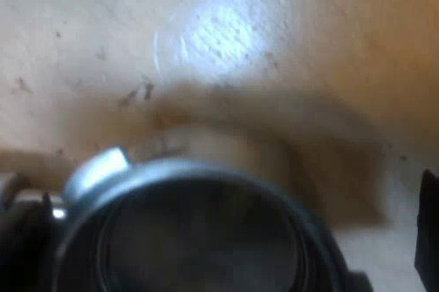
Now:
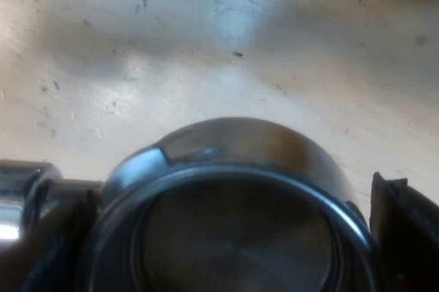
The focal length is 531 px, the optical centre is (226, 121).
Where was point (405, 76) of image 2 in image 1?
out of view
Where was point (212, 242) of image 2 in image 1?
moved
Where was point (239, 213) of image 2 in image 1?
moved
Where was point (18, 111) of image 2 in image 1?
out of view
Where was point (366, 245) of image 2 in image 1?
on the gripper
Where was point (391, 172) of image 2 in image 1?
out of view
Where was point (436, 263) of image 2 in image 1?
on the gripper
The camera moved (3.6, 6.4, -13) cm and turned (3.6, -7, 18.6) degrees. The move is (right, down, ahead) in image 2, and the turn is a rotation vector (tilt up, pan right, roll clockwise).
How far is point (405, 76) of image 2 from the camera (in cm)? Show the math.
Same point in image 1: out of view, so can't triangulate
Depth by eye: about 25.2 cm
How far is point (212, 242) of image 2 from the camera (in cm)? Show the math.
Same point in image 1: it moved, so can't triangulate
Depth by eye: about 12.9 cm
